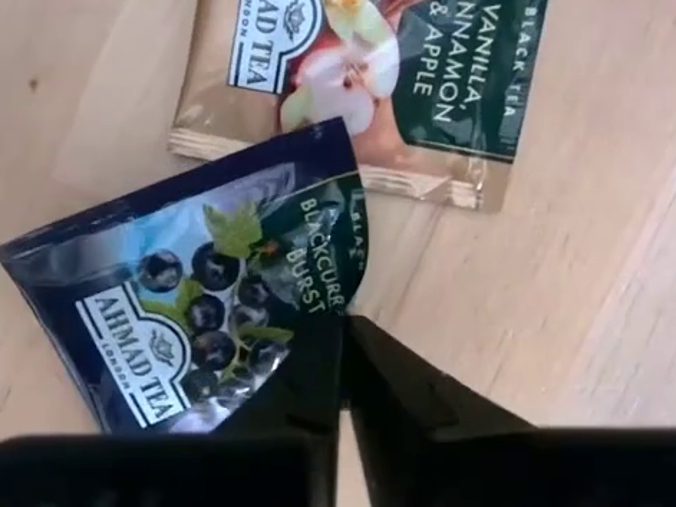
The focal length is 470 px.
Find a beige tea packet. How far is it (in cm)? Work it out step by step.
Location: (431, 82)
Endpoints: (192, 42), (525, 104)
Apparent span = sqrt((525 - 192)^2 + (104 - 42)^2) = 339 px
True span ≈ 6.4 cm
Depth = focal length * true span / apparent span = 470 * 6.4 / 339 = 8.9 cm
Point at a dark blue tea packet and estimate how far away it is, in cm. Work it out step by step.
Location: (172, 280)
Endpoints: (59, 354), (366, 237)
Apparent span = sqrt((366 - 59)^2 + (354 - 237)^2) = 329 px
True span ≈ 6.5 cm
Depth = focal length * true span / apparent span = 470 * 6.5 / 329 = 9.3 cm
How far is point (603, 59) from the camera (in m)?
0.084
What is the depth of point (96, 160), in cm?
8.9
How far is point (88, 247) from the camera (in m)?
0.088
